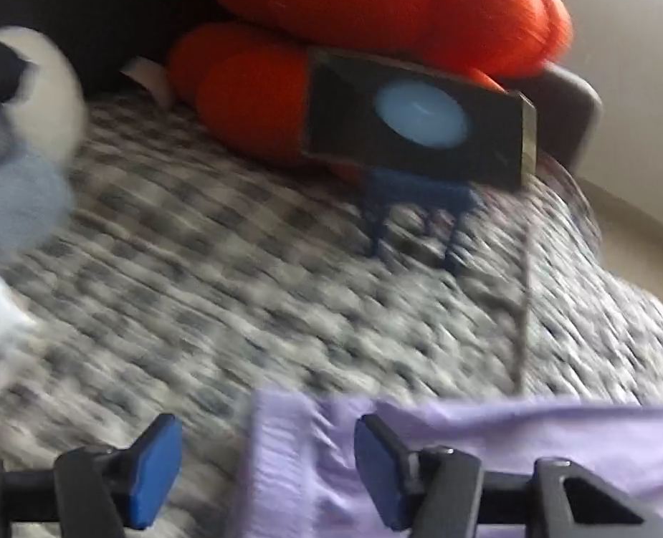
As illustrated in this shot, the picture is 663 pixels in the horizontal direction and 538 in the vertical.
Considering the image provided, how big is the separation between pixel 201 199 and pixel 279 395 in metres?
0.167

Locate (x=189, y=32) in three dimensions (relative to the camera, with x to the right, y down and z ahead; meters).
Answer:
(-0.137, -0.241, 0.492)

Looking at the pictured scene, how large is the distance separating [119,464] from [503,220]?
43.1cm

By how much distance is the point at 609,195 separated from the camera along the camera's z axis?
1.988 metres

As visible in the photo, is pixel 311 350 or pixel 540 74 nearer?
pixel 311 350

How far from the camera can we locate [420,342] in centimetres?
29.2

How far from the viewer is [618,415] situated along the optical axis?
252 mm

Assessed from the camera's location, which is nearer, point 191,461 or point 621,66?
point 191,461

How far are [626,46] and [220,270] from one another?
82.13 inches

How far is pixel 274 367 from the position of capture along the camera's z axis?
251mm

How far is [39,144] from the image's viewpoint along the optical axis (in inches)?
11.50

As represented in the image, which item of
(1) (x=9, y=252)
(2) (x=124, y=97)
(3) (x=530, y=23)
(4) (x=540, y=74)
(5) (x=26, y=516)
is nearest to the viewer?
(5) (x=26, y=516)

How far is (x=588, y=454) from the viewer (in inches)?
8.78

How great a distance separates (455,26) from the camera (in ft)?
1.281

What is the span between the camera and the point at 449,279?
354mm

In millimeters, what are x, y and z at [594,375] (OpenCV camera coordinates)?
(157, 59, 285)

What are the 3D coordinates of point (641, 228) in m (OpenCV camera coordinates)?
(1.306, -0.183, 1.975)

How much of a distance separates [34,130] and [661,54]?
7.177ft

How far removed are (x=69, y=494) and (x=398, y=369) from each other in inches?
8.23

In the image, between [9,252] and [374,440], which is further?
[9,252]

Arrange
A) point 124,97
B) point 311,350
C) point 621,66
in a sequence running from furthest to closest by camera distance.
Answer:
point 621,66
point 124,97
point 311,350

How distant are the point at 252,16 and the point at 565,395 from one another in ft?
1.302

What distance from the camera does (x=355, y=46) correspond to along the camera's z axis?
41.3cm
